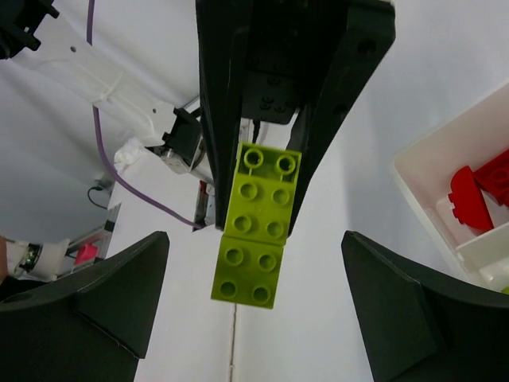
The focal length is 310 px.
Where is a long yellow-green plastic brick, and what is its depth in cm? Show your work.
Position in the image: (266, 177)
Edges: (254, 240), (270, 148)
Span in pixels = sqrt((270 - 254)^2 + (240 - 148)^2) = 93 px
Physical span ≈ 4.7 cm
Depth = focal length * physical span / span in pixels = 310 * 4.7 / 93 = 15.7 cm
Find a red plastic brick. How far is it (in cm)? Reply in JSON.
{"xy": [471, 210], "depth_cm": 26.8}
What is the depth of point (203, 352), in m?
0.456
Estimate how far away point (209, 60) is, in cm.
13.7
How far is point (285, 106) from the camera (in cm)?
19.3
